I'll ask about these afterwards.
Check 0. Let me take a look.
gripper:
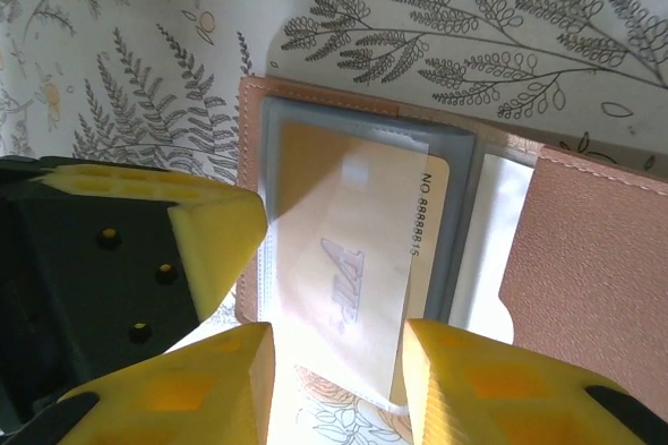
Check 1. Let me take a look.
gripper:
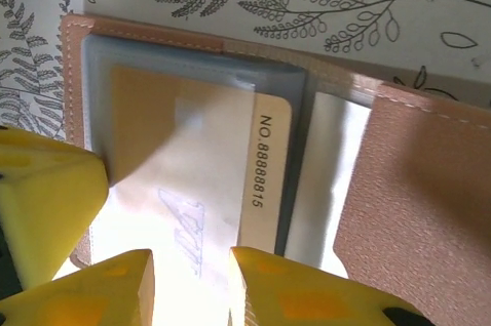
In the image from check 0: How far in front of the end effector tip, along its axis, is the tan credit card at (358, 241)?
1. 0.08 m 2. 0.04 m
2
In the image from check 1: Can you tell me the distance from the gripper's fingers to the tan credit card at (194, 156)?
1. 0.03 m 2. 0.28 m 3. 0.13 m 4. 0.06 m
1
